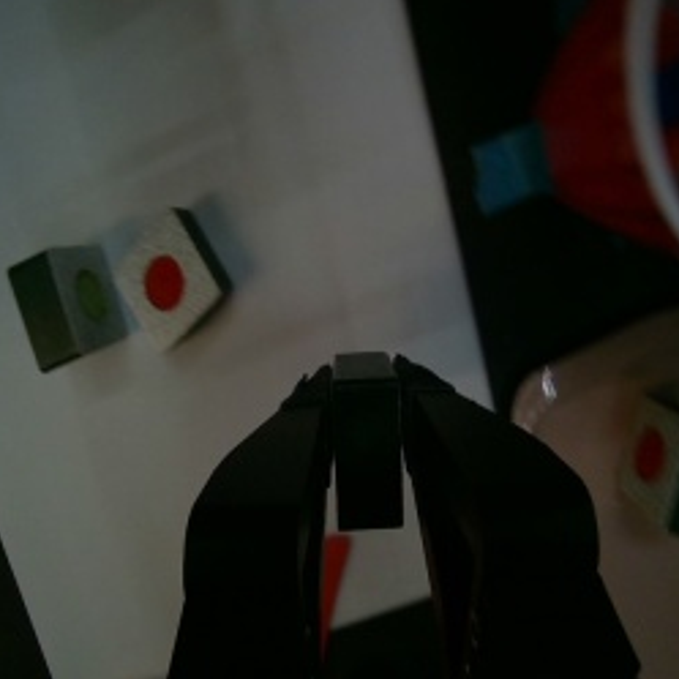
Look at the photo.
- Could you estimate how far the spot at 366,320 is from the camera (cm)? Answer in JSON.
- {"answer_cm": 22.6}
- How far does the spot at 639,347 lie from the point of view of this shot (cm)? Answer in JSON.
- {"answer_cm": 21.5}
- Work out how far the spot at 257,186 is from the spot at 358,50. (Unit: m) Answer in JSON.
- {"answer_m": 0.071}
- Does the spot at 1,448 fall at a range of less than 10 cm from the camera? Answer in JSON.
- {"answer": false}
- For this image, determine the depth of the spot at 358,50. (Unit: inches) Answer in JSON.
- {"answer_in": 8.2}
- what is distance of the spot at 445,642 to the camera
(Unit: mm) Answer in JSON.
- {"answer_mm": 100}
